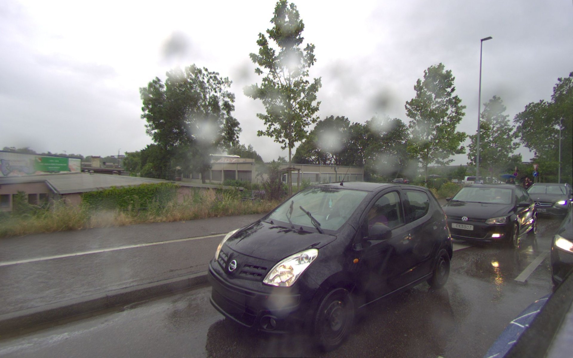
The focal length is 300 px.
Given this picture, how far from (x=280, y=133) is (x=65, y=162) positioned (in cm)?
4685

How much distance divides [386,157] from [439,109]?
4791 cm

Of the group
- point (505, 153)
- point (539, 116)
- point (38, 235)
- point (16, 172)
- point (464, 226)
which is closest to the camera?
point (38, 235)

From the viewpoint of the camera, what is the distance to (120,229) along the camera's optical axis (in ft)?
22.0

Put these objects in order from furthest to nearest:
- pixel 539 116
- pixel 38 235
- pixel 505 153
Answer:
pixel 539 116 > pixel 505 153 > pixel 38 235

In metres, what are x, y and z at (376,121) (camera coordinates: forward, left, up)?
(66.06, -20.98, 11.53)

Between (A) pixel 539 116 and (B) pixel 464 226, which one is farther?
(A) pixel 539 116

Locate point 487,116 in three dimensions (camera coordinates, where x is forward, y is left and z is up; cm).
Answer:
(2803, -1936, 540)

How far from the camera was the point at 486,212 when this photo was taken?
264 inches

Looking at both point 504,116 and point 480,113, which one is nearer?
point 480,113

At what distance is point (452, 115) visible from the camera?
64.6 ft

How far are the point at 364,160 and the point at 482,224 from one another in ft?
224

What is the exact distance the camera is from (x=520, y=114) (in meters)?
52.1

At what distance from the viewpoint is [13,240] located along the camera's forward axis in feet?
18.1

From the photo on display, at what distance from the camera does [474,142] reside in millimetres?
28840

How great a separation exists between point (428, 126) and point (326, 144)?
56006 millimetres

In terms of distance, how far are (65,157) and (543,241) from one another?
56380mm

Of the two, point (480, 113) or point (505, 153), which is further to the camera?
point (505, 153)

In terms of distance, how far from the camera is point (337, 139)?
74501mm

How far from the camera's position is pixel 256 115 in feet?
43.3

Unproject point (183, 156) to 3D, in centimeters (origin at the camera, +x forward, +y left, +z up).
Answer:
(3257, 1087, 199)

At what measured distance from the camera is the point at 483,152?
90.2ft

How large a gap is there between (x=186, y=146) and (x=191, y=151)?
185 centimetres
